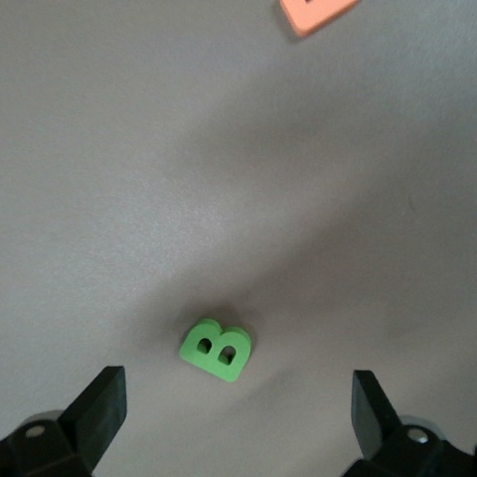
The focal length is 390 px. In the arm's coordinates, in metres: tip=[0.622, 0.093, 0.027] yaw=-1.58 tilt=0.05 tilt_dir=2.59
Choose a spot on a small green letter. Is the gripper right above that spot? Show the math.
Small green letter: at (217, 350)
Spot straight below the gripper: (243, 363)
Gap right in the picture ≈ -0.013 m
Gap up in the picture ≈ 0.007 m
Picture right, in the arm's axes = (cos(yaw), sin(yaw)) = (cos(-1.58), sin(-1.58)) = (-0.009, -1.000)
Picture up, in the arm's axes = (-sin(yaw), cos(yaw)) = (1.000, -0.009)
Move = gap right × picture right + gap up × picture up = -0.013 × (-0.009, -1.000) + 0.007 × (1.000, -0.009) = (0.007, 0.013) m
New position = tip + move = (0.622, 0.093) + (0.007, 0.013) = (0.629, 0.106) m
Length of the move = √(0.007² + 0.013²) = 0.015 m
Lined up (within 0.02 m)? 0.015 < 0.02, so yes
